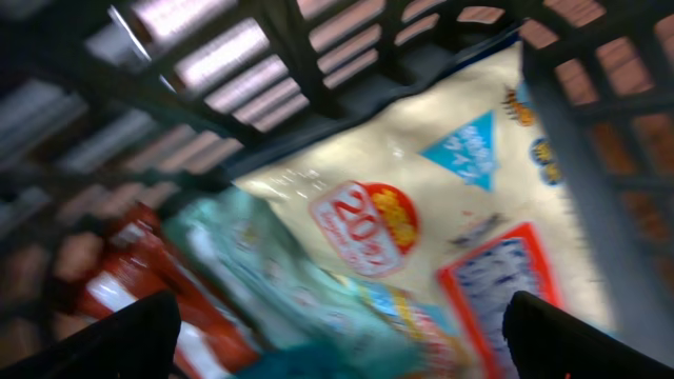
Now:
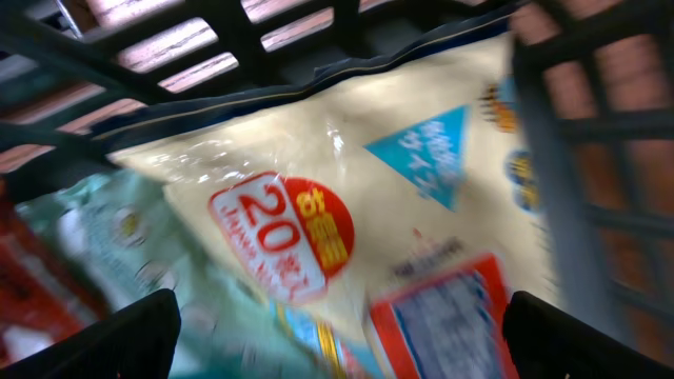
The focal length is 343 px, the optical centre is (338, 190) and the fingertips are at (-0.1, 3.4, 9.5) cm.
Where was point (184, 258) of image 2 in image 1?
[283, 255]
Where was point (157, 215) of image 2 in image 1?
[262, 224]
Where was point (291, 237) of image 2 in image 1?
[372, 227]
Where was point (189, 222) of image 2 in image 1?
[293, 226]
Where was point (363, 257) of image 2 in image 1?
[428, 237]
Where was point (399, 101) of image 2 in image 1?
[439, 114]
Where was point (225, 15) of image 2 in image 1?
[305, 73]
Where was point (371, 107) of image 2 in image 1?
[418, 122]
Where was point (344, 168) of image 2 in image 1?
[405, 171]
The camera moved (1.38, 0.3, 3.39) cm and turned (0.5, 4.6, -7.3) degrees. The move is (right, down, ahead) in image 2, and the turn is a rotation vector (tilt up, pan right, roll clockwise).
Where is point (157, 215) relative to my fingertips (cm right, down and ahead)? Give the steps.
Match in image 1: (262, 224)
Lens distortion: small
Without the rotation = (262, 224) rotated by (-0.5, -4.6, 7.3) degrees = (228, 216)
Parallax in x = 228 - 157 = 71 px
Pixels from centre = 228 - 338 = -110 px
Depth = (focal length * move right - pixels from centre * move ahead) / parallax = (343 * 1.38 - (-110) * 3.39) / 71 = (473.34 - (-372.9)) / 71 = 846.24 / 71 = 11.9 cm
Right of the camera = (x - centre x) * depth / focal length = (157 - 338) * 11.9 / 343 = -6.3 cm
Down from the camera = (y - centre y) * depth / focal length = (215 - 190) * 11.9 / 343 = 0.9 cm
From the fingertips = (right, down, depth) - fingertips = (-6.3, 0.9, 11.9) - (-0.1, 3.4, 9.5) = (-6.2, -2.5, 2.4) cm
If I closed now, would that point be between the fingertips? no
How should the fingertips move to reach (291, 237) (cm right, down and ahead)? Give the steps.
Match in image 1: (372, 227)
Lens distortion: small
Without the rotation = (372, 227) rotated by (-0.5, -4.6, 7.3) degrees = (339, 232)
Parallax in x = 339 - 291 = 48 px
Pixels from centre = 339 - 338 = 1 px
Depth = (focal length * move right - pixels from centre * move ahead) / parallax = (343 * 1.38 - 1 * 3.39) / 48 = (473.34 - 3.39) / 48 = 469.95 / 48 = 9.8 cm
Right of the camera = (x - centre x) * depth / focal length = (291 - 338) * 9.8 / 343 = -1.3 cm
Down from the camera = (y - centre y) * depth / focal length = (237 - 190) * 9.8 / 343 = 1.3 cm
From the fingertips = (right, down, depth) - fingertips = (-1.3, 1.3, 9.8) - (-0.1, 3.4, 9.5) = (-1.2, -2.1, 0.3) cm
If I closed now, would that point be between the fingertips? maybe
